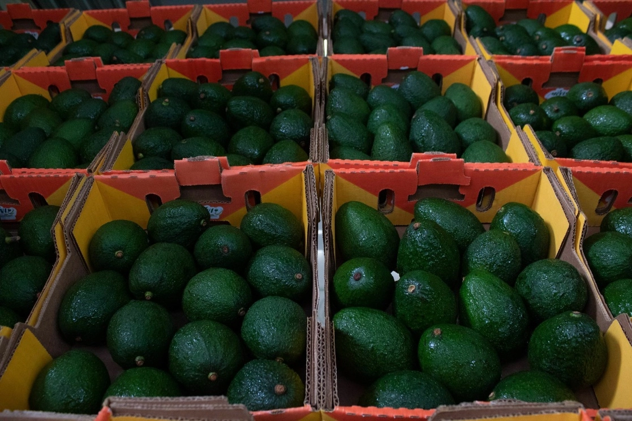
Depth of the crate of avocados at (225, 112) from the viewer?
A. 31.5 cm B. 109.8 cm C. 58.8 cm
B. 109.8 cm
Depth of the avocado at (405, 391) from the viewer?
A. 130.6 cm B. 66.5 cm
B. 66.5 cm
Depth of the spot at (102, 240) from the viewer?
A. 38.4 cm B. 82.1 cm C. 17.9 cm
B. 82.1 cm
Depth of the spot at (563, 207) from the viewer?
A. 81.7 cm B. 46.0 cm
A. 81.7 cm
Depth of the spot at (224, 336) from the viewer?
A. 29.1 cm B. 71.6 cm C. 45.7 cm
B. 71.6 cm
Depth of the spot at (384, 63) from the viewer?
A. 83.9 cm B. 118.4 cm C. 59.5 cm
B. 118.4 cm
